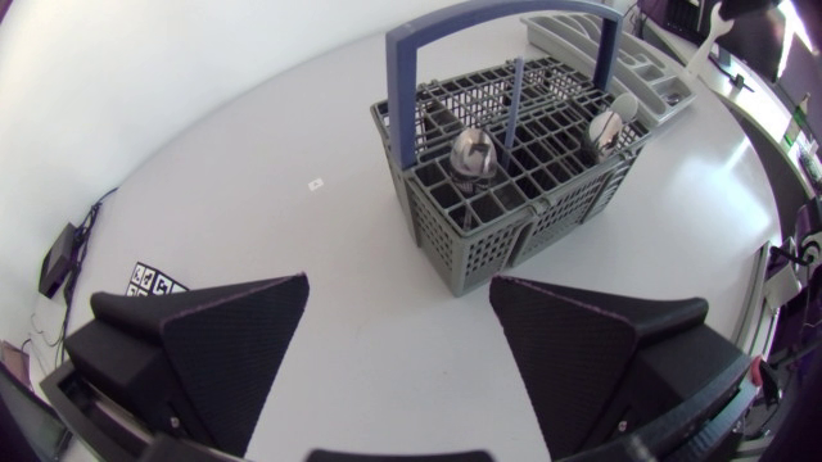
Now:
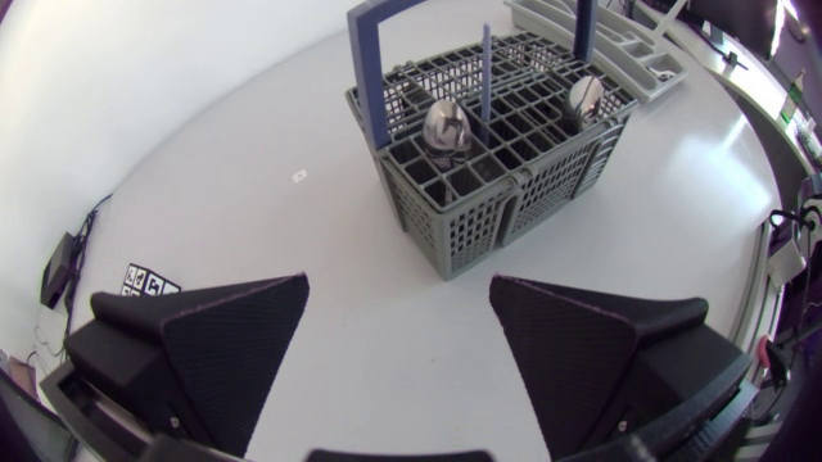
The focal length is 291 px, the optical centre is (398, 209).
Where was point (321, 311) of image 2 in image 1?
[332, 320]
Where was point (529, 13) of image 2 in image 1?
[546, 32]
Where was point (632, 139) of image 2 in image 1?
[641, 164]
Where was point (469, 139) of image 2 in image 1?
[494, 167]
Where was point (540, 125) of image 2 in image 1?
[559, 155]
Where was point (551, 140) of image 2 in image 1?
[569, 170]
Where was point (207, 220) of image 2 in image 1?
[217, 221]
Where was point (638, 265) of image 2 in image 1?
[640, 289]
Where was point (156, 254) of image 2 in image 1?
[162, 253]
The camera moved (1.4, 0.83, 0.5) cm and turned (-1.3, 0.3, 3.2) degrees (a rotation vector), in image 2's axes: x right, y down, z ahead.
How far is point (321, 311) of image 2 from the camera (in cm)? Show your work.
Match in image 1: (332, 320)
Lens distortion: too large to triangulate
Depth by eye ≈ 25.1 cm
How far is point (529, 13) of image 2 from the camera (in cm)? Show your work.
Match in image 1: (546, 32)
Lens distortion: too large to triangulate
Depth by eye ≈ 42.7 cm
